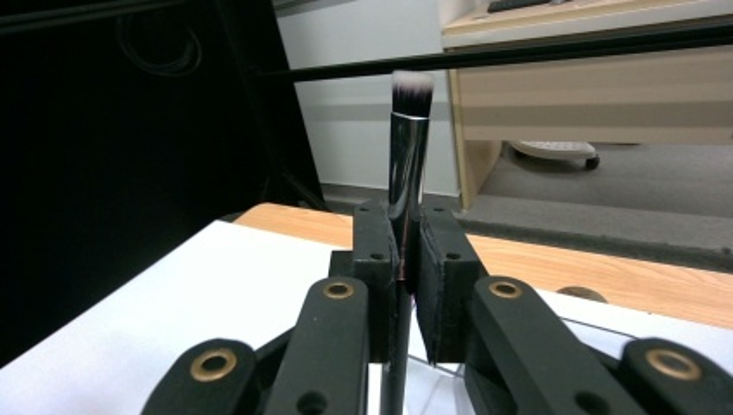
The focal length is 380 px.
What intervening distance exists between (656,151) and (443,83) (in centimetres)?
112.2

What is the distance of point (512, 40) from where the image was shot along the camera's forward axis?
3.893 feet

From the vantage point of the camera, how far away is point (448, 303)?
0.256ft

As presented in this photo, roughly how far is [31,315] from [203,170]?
70.4 centimetres

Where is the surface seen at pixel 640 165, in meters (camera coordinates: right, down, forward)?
(1.221, -0.187, 1.656)

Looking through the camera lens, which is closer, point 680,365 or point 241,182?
point 680,365

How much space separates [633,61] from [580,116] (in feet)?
0.69

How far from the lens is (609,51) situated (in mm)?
838

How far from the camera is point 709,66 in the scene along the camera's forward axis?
1011 millimetres

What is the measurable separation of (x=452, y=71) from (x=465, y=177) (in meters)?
0.43

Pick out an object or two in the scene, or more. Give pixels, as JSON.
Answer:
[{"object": "makeup brush", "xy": [407, 165]}]

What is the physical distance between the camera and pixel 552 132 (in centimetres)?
131.5

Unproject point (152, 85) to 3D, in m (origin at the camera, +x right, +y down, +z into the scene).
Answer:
(-0.753, -0.431, 1.324)

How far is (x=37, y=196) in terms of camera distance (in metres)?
1.07

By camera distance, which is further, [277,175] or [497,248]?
[277,175]

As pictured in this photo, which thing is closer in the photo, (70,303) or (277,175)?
(70,303)

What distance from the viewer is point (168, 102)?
1373 mm

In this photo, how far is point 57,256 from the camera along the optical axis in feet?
3.69
